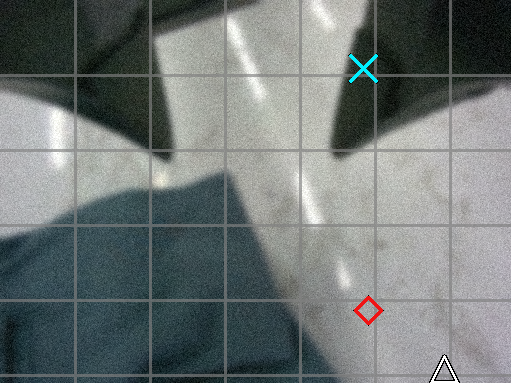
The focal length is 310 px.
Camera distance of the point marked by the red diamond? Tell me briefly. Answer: Close to 205 millimeters.
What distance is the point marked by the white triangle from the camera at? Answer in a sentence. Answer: It's about 187 millimeters away.
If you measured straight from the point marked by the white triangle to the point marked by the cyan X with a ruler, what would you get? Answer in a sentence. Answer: My estimate is 187 millimeters.
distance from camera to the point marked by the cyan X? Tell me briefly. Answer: 107 millimeters.
